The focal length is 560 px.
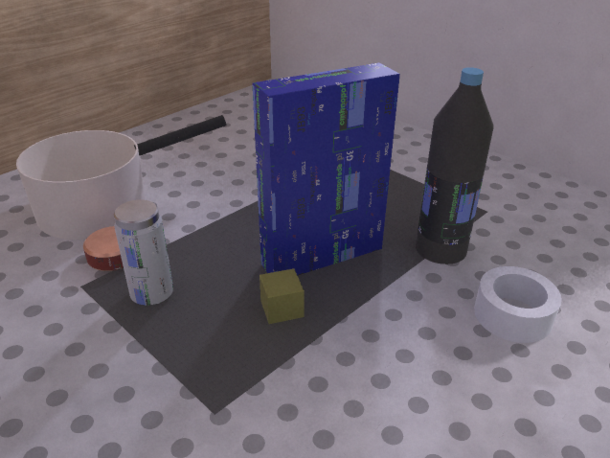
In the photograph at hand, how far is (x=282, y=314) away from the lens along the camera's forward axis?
804mm

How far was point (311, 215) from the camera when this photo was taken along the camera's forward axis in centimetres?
84.6

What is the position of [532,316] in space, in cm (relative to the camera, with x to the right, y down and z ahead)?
(31.0, 11.9, 75.5)

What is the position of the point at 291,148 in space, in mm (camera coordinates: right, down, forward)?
(-18, -109, 768)

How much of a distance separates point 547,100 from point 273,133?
68.5 cm

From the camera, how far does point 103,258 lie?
2.911ft

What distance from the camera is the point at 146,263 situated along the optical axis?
31.12 inches

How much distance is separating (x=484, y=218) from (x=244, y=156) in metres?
0.529

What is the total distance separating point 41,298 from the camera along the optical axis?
855 millimetres

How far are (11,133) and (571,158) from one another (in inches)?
45.24

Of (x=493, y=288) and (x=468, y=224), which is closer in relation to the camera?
(x=493, y=288)

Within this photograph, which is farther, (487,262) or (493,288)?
(487,262)

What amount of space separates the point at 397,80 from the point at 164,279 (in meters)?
0.441

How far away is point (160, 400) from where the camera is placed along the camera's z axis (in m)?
0.700

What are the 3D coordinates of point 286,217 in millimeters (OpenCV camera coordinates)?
(-27, -18, 826)

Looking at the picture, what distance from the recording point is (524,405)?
27.24 inches

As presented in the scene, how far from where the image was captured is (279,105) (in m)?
0.725

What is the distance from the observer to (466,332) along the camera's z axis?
0.796 m

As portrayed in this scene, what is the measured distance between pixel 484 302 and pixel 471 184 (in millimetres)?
179

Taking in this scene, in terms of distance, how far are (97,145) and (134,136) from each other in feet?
0.779
